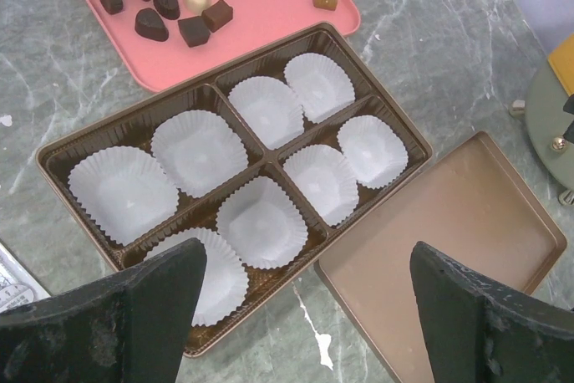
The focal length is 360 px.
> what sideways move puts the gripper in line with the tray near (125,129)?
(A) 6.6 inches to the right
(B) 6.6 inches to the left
B
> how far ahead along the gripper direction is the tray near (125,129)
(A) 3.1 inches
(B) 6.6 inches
B
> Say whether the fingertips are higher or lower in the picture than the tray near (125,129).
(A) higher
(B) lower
B
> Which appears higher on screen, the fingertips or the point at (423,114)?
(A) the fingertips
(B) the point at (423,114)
B
